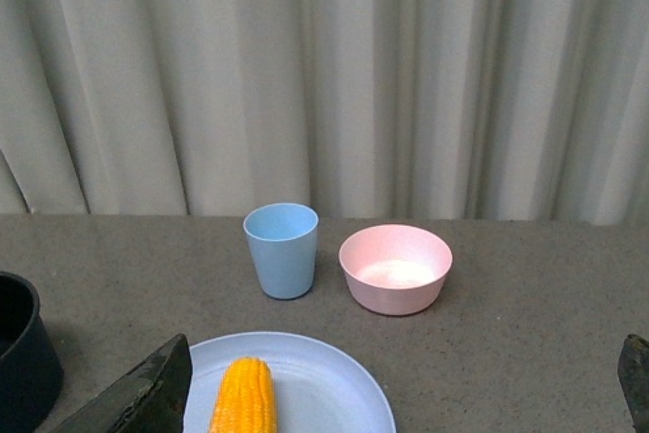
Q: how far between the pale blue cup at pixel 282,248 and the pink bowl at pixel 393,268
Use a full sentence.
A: The pink bowl at pixel 393,268 lies at a distance from the pale blue cup at pixel 282,248 of about 15.0 centimetres.
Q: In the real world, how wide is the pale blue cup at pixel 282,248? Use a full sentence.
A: Edge to edge, the pale blue cup at pixel 282,248 spans 6.7 centimetres.
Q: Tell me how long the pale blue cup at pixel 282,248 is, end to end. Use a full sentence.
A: Measured along its longest side, the pale blue cup at pixel 282,248 is about 10.6 centimetres.
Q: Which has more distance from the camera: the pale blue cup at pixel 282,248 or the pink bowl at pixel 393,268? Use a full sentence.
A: Of the pair the pink bowl at pixel 393,268 and the pale blue cup at pixel 282,248, the one farther out is the pink bowl.
